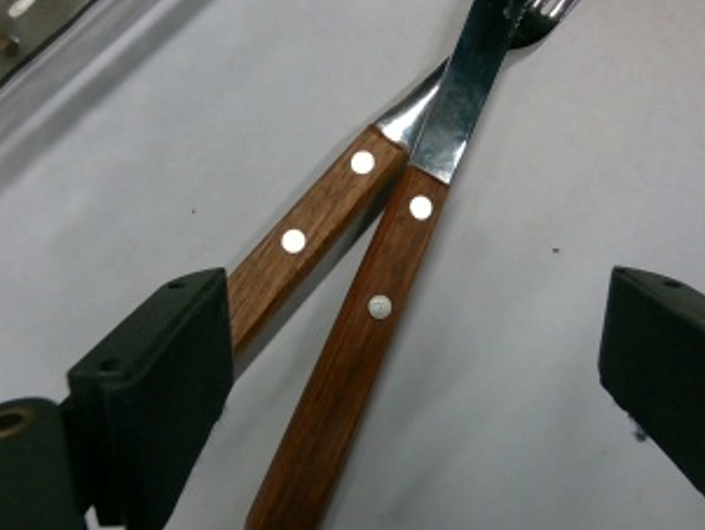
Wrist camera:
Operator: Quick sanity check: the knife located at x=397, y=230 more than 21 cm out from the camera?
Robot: no
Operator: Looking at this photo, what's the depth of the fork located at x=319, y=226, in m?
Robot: 0.129 m
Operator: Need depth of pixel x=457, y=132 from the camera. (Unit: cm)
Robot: 13.4 cm
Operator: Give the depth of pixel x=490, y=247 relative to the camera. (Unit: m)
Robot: 0.137 m
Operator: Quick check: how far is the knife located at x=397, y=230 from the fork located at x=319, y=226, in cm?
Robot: 1.9 cm
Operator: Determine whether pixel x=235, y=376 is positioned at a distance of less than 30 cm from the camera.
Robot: yes
